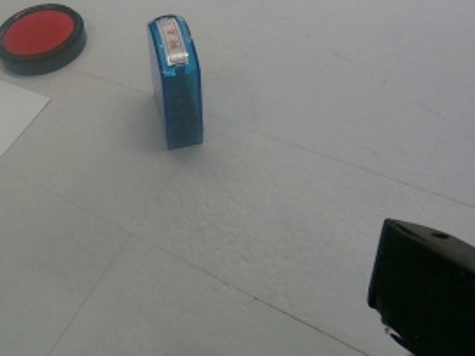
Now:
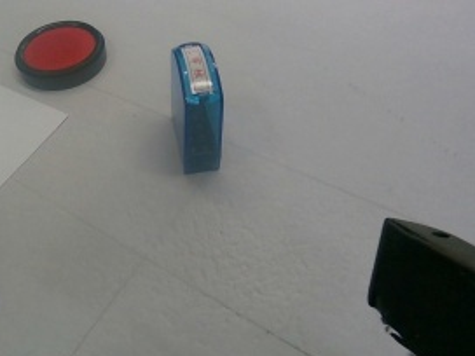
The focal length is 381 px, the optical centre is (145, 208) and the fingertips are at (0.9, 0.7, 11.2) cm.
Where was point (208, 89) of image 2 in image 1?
[184, 60]
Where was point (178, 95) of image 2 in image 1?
[155, 68]
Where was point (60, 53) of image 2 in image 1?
[39, 37]
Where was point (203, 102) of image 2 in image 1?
[180, 73]
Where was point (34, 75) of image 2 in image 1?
[14, 61]
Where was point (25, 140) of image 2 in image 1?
[8, 126]
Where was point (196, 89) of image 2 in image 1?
[171, 61]
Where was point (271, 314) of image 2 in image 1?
[258, 281]
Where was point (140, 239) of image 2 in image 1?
[126, 216]
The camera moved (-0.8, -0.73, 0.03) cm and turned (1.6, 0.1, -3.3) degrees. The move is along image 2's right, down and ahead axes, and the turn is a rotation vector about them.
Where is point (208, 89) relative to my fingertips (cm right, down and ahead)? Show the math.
Same point in image 1: (184, 60)
Lens distortion: small
Corrected for the turn = (184, 60) rotated by (-1.6, -0.1, 3.3) degrees = (191, 75)
Shift in x = 191 - 208 = -17 px
Pixels from centre = 191 - 145 = 46 px
Depth = (focal length * move right - pixels from centre * move ahead) / shift = (381 * (-0.8) - 46 * 0.03) / (-17) = (-304.8 - 1.38) / (-17) = -306.18 / (-17) = 18.0 cm
Right of the camera = (x - centre x) * depth / focal length = (208 - 145) * 18.0 / 381 = 3.0 cm
Down from the camera = (y - centre y) * depth / focal length = (89 - 208) * 18.0 / 381 = -5.6 cm
From the fingertips = (right, down, depth) - fingertips = (3.0, -5.6, 18.0) - (0.9, 0.7, 11.2) = (2.1, -6.3, 6.8) cm
Would the fingertips close on that exact spot? no
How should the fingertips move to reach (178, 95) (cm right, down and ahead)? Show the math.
Same point in image 1: (155, 68)
Lens distortion: small
Corrected for the turn = (155, 68) rotated by (-1.6, -0.1, 3.3) degrees = (162, 81)
Shift in x = 162 - 178 = -16 px
Pixels from centre = 162 - 145 = 17 px
Depth = (focal length * move right - pixels from centre * move ahead) / shift = (381 * (-0.8) - 17 * 0.03) / (-16) = (-304.8 - 0.51) / (-16) = -305.31 / (-16) = 19.1 cm
Right of the camera = (x - centre x) * depth / focal length = (178 - 145) * 19.1 / 381 = 1.7 cm
Down from the camera = (y - centre y) * depth / focal length = (95 - 208) * 19.1 / 381 = -5.7 cm
From the fingertips = (right, down, depth) - fingertips = (1.7, -5.7, 19.1) - (0.9, 0.7, 11.2) = (0.8, -6.4, 7.9) cm
Would the fingertips close on that exact spot? no
